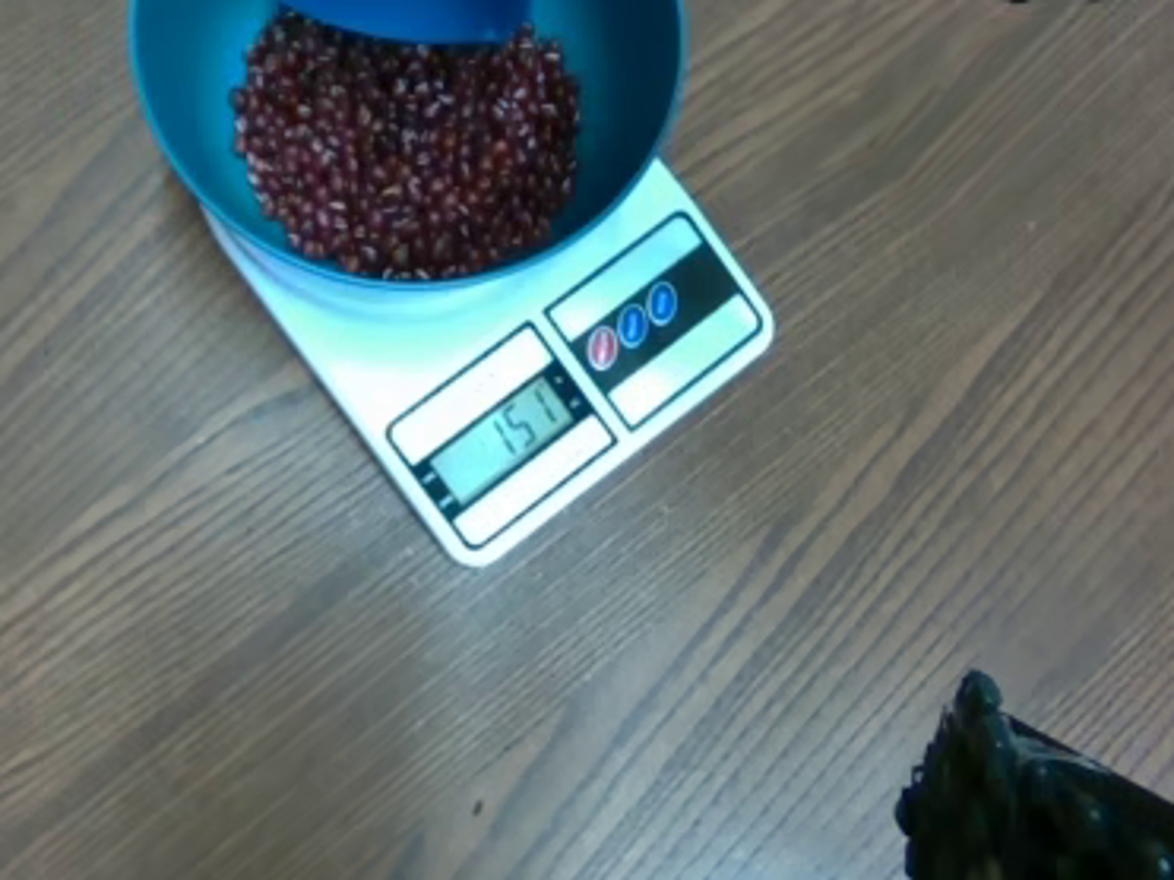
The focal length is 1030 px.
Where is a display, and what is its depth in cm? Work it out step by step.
Location: (507, 435)
Edges: (444, 483), (558, 398)
Apparent span = √((558 - 444)² + (483 - 398)²) = 142 px
Real span ≈ 5.2 cm
Distance from the camera = focal length × real span / apparent span = 1030 × 5.2 / 142 = 37.7 cm
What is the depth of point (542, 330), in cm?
37.8
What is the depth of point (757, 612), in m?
0.387
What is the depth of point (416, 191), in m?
0.342
